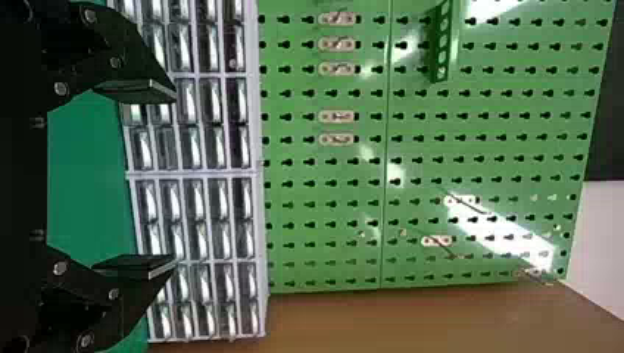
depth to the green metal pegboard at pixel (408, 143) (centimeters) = 80.7
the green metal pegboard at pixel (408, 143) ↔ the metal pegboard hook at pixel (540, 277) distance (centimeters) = 57.9
